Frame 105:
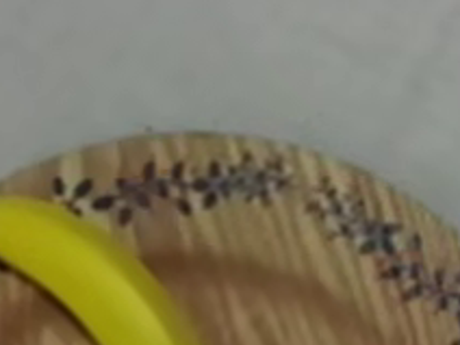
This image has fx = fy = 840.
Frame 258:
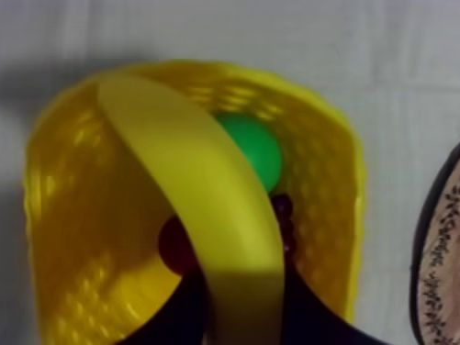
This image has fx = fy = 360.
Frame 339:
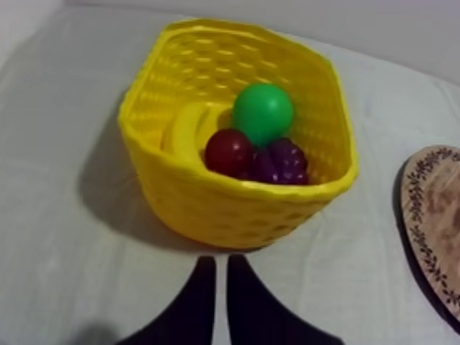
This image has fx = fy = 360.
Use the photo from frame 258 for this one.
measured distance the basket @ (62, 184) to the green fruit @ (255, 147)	12 cm
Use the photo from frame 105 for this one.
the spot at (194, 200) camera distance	35 cm
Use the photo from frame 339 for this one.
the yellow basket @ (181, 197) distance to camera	24 cm
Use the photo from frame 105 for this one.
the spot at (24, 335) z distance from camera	34 cm
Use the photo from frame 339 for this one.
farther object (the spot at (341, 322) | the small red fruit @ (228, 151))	the small red fruit @ (228, 151)
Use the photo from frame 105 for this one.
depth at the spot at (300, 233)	34 cm
